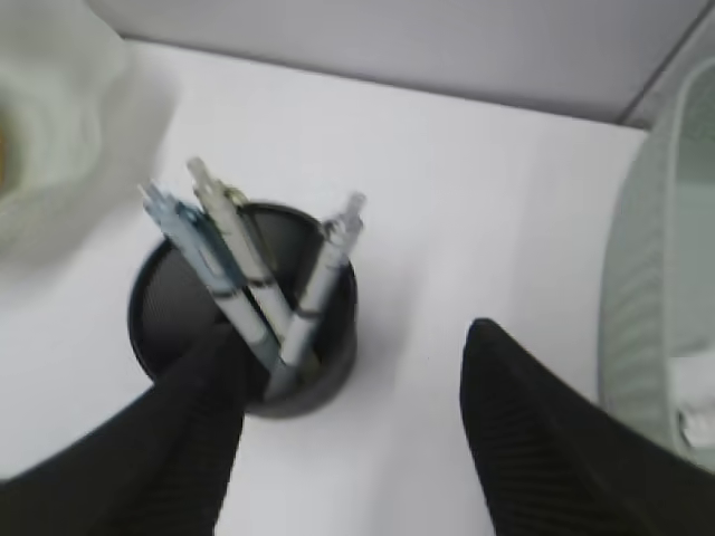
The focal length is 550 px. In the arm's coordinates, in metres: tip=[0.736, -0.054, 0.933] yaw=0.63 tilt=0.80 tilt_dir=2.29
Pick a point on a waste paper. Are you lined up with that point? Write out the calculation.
Waste paper: pixel (699, 421)
Spot straight below the gripper: (380, 415)
Gap right in the picture ≈ 0.155 m
Gap up in the picture ≈ -0.005 m
Picture right, in the arm's axes = (cos(yaw), sin(yaw)) = (cos(0.63), sin(0.63)) = (0.808, 0.589)
Picture up, in the arm's axes = (-sin(yaw), cos(yaw)) = (-0.589, 0.808)
Move = gap right · picture right + gap up · picture up = 0.155 · (0.808, 0.589) + (-0.005) · (-0.589, 0.808) = (0.128, 0.087) m
New position = tip + move = (0.736, -0.054) + (0.128, 0.087) = (0.864, 0.033) m
Distance to move = √(0.128² + 0.087²) = 0.155 m
Lined up (within 0.02 m)? 0.155 ≥ 0.02, so no
